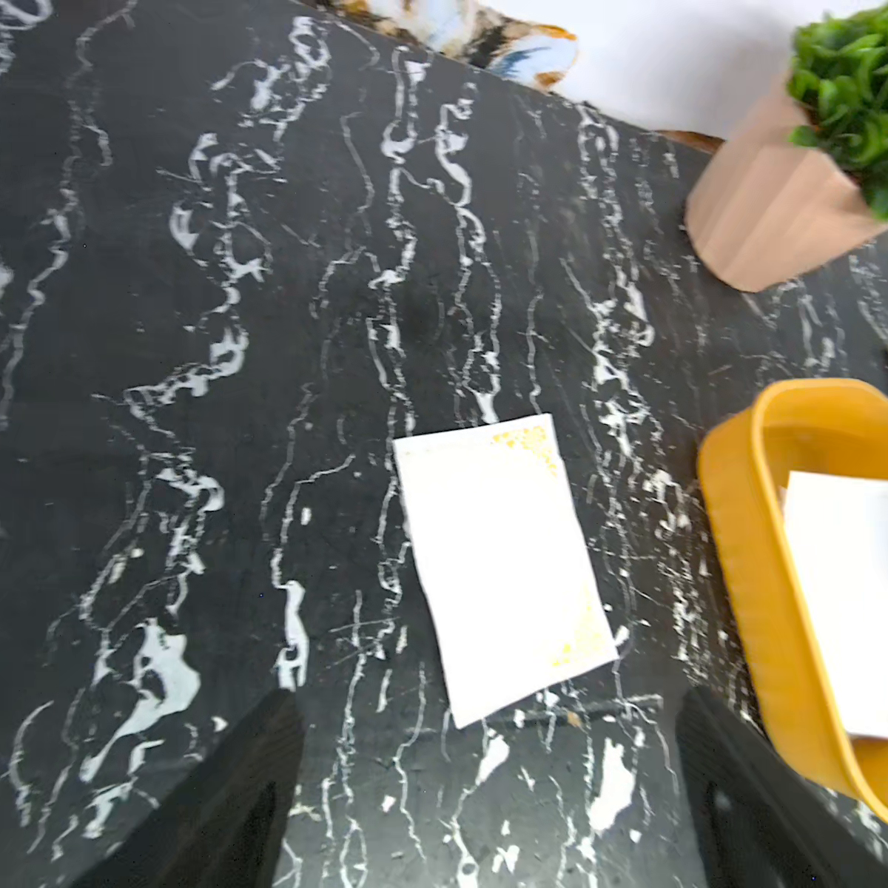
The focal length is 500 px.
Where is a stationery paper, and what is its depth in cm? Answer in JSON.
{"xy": [491, 522], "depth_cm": 28.5}
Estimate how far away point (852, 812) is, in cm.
32.4
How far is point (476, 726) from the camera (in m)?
0.26
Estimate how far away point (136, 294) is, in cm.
25.7
